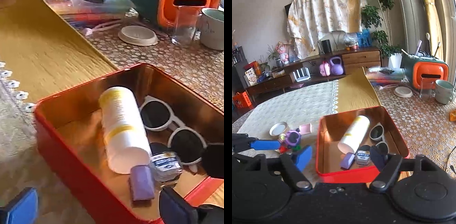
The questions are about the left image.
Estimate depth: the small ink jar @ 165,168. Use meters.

around 0.292m

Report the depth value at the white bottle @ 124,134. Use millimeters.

around 290mm

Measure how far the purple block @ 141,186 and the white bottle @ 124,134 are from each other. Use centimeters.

around 5.6cm

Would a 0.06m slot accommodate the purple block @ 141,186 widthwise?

yes

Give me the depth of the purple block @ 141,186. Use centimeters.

around 27.8cm

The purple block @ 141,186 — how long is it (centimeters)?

around 4.0cm

